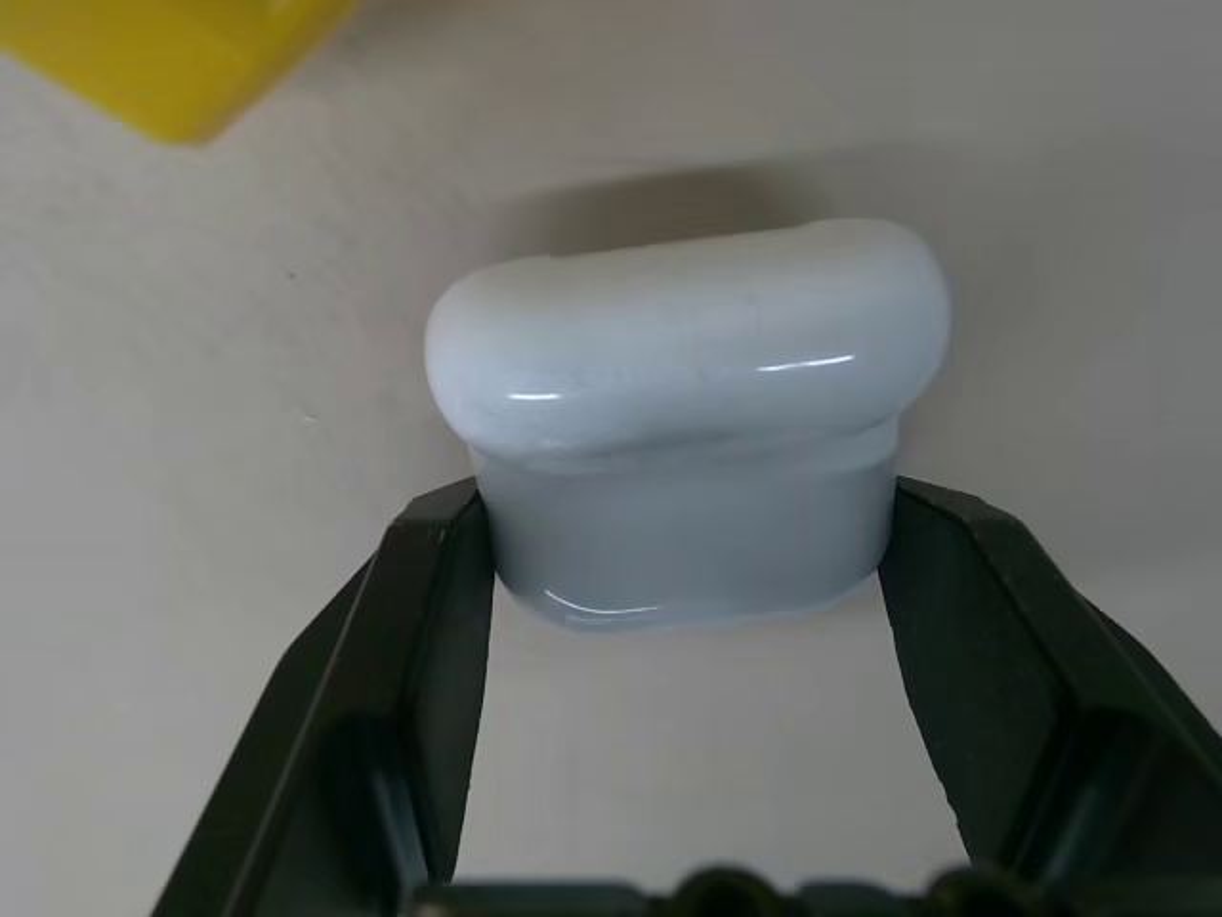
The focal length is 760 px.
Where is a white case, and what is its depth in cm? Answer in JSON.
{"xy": [686, 402], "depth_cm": 7.1}
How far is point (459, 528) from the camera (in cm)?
8.3
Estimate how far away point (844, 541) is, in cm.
8.7
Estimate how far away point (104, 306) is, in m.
0.09
